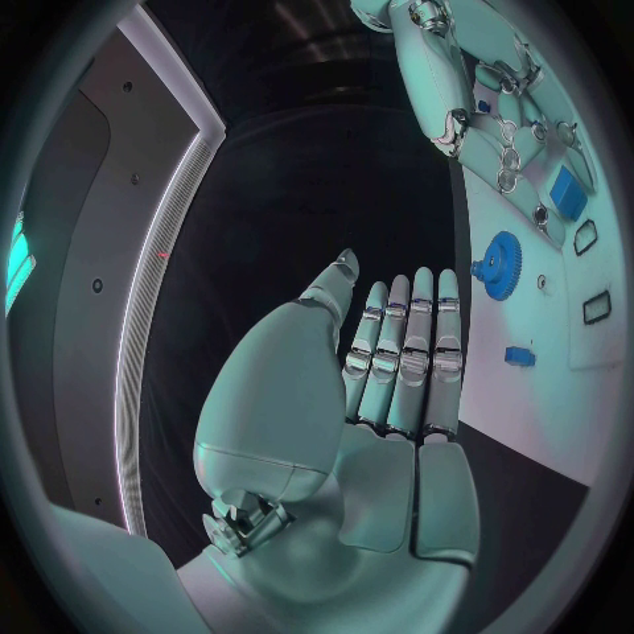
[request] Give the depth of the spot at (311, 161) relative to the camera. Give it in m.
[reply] 0.738 m
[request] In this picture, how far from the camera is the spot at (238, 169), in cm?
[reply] 89.2 cm
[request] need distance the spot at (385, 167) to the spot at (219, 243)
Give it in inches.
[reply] 32.5 in
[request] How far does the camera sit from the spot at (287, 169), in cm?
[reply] 76.9 cm
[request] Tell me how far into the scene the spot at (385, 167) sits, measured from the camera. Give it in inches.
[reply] 24.6 in
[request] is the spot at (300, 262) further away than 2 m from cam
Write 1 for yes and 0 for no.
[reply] 0
